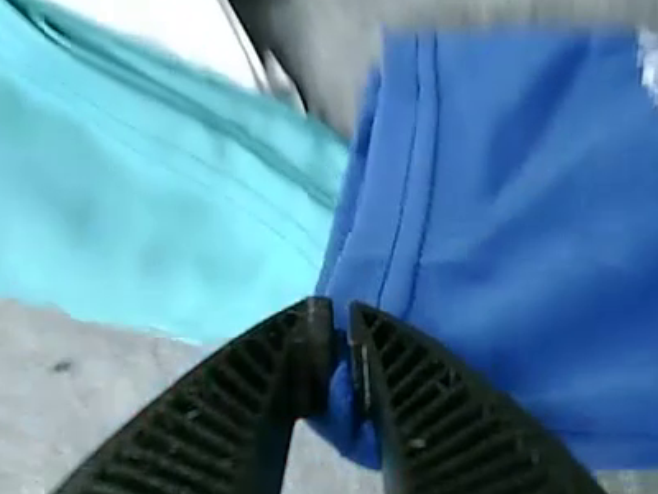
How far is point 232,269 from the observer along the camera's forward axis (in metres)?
0.227

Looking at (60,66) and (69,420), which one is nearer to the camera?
(60,66)

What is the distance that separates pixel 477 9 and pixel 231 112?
0.085 m

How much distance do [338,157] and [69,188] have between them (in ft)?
0.270

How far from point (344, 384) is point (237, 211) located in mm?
106

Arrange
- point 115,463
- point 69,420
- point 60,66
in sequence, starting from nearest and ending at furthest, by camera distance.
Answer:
point 115,463, point 60,66, point 69,420

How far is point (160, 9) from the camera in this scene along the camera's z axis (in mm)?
230

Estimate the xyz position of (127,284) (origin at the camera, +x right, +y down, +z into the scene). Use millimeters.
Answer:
(-62, 11, 237)

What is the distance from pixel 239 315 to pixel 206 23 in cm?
8.9

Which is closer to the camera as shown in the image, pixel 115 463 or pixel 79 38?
pixel 115 463

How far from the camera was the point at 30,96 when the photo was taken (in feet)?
0.760

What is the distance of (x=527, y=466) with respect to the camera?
91 mm

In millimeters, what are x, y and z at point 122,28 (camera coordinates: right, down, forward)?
(-64, -67, 231)

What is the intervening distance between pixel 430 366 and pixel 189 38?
155mm

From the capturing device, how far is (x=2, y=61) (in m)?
0.230

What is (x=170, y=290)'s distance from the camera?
0.769ft

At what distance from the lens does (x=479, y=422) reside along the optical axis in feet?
0.323

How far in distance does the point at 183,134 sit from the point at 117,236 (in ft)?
0.126

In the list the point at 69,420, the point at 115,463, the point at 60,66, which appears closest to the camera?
the point at 115,463

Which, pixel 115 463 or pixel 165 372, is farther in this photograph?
pixel 165 372

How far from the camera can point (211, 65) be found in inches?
9.05

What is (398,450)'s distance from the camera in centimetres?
9.5

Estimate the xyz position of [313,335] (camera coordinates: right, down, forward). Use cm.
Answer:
(-0.3, 1.4, 12.4)
